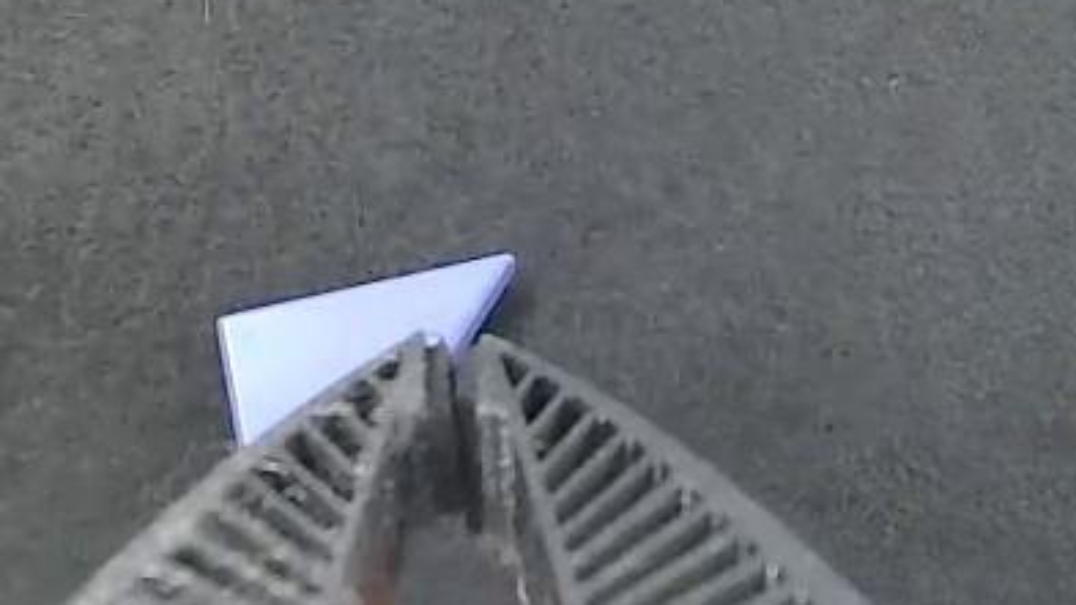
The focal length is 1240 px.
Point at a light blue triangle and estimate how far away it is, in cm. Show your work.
Location: (291, 349)
Endpoints: (225, 382), (485, 317)
Apparent span = √((485 - 225)² + (382 - 317)²) = 268 px
True span ≈ 4.1 cm
Distance = focal length · true span / apparent span = 1240 · 4.1 / 268 = 19.0 cm
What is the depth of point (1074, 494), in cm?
19.6
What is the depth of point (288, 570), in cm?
9.7
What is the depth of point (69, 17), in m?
0.223
